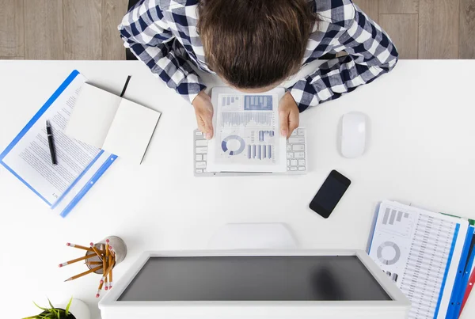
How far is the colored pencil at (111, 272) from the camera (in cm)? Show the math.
Edges: (113, 257), (109, 289)
Actual span parallel to the image plane ≈ 7.2 cm
Span in pixels = √((113 − 109)² + (289 − 257)²) = 32 px
Focal length ≈ 340 px
Depth = focal length × actual span ÷ span in pixels = 340 × 7.2 ÷ 32 = 76.5 cm
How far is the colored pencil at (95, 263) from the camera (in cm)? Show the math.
Edges: (86, 263), (102, 262)
Actual span parallel to the image plane ≈ 3.6 cm
Span in pixels = √((102 − 86)² + (263 − 262)²) = 16 px
Depth = focal length × actual span ÷ span in pixels = 340 × 3.6 ÷ 16 = 76.5 cm
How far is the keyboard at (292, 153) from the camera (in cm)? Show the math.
Edges: (193, 153), (307, 150)
Actual span parallel to the image plane ≈ 28.0 cm
Span in pixels = √((307 − 193)² + (153 − 150)²) = 114 px
Depth = focal length × actual span ÷ span in pixels = 340 × 28.0 ÷ 114 = 83.5 cm
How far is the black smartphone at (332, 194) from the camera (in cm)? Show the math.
Edges: (342, 174), (316, 213)
Actual span parallel to the image plane ≈ 11.7 cm
Span in pixels = √((342 − 316)² + (213 − 174)²) = 47 px
Depth = focal length × actual span ÷ span in pixels = 340 × 11.7 ÷ 47 = 84.6 cm
